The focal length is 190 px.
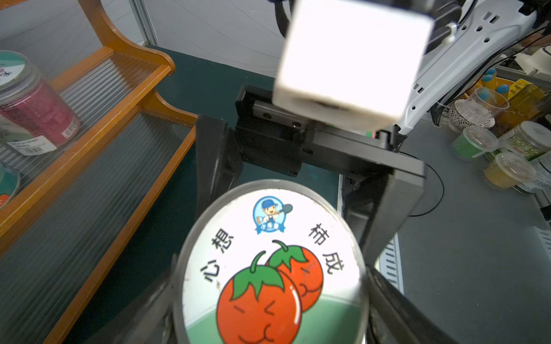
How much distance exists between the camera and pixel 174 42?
2.238 ft

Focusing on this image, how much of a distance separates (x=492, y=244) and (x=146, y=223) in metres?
0.721

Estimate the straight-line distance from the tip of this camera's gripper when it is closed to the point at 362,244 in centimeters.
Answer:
5.5

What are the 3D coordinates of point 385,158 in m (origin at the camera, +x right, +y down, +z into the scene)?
(0.065, -0.004, 0.110)

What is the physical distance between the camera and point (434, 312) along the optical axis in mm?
340

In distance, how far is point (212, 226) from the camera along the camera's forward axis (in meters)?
0.081

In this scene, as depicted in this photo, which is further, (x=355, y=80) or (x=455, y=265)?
(x=455, y=265)

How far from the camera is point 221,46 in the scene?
2.181ft

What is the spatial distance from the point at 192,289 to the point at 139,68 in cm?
43.4

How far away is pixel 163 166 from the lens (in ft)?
1.415

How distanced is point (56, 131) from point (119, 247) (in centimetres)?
19.0

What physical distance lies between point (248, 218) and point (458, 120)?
767 millimetres

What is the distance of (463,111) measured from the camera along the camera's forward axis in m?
0.568

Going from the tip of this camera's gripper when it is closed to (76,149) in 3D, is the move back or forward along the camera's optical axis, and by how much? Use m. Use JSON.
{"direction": "forward", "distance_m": 0.165}

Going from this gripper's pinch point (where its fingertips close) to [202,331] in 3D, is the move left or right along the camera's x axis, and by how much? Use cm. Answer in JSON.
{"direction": "left", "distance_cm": 2.5}

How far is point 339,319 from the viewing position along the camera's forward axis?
0.072m

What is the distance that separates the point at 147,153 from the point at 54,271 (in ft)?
0.781

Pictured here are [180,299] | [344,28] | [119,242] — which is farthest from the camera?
[119,242]

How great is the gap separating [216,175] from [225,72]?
615mm

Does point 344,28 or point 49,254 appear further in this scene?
point 49,254

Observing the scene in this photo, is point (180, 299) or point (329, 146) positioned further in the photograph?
point (329, 146)

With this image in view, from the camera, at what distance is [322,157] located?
0.132 meters

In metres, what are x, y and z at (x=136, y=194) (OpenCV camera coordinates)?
(-0.275, 0.053, 0.391)

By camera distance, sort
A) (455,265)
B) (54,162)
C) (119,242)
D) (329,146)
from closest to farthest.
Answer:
1. (329,146)
2. (54,162)
3. (119,242)
4. (455,265)

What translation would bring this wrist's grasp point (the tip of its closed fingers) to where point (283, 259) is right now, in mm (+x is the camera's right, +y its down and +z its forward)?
(5, -15, -17)

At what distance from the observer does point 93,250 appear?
13.04 inches

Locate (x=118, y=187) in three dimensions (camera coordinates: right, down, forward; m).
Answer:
(-0.314, 0.042, 0.394)
